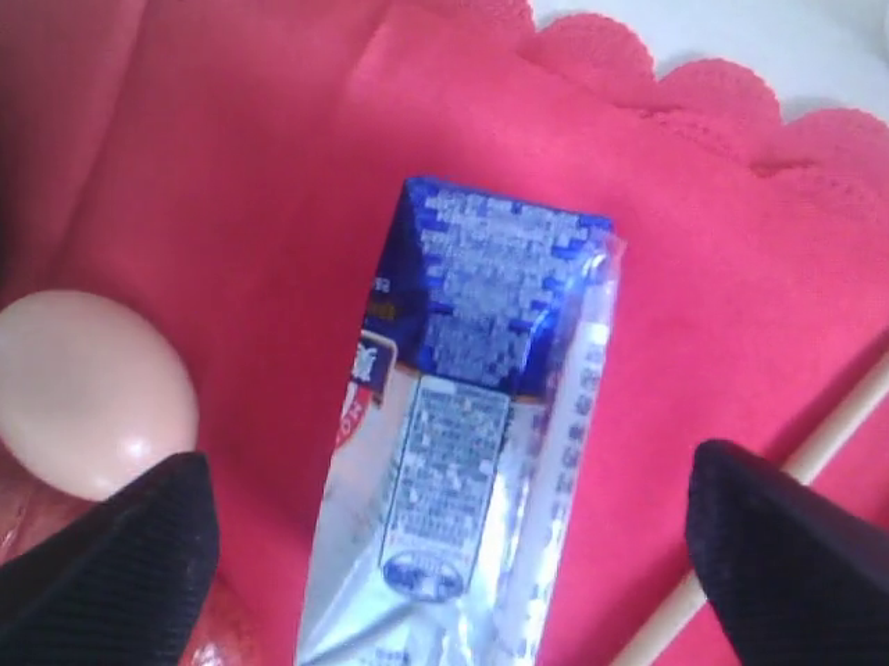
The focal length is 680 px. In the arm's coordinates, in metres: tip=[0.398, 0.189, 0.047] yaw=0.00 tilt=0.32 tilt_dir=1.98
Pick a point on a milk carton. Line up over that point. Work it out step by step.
Milk carton: at (472, 418)
Where the gripper would land: (457, 477)
Error right in the image ~ 0.003 m
Error up in the image ~ 0.011 m
Image right, in the arm's axes = (cos(yaw), sin(yaw)) = (cos(0.00), sin(0.00)) = (1.000, 0.000)
Image up, in the arm's axes = (-sin(yaw), cos(yaw)) = (0.000, 1.000)
Move = error right * image right + error up * image up = 0.003 * (1.000, 0.000) + 0.011 * (0.000, 1.000) = (0.003, 0.011) m
New position = tip + move = (0.398, 0.189) + (0.003, 0.011) = (0.401, 0.200) m
Length of the move = sqrt(0.003**2 + 0.011**2) = 0.011 m
Lined up to begin with (within 0.02 m)? 0.011 < 0.02, so yes
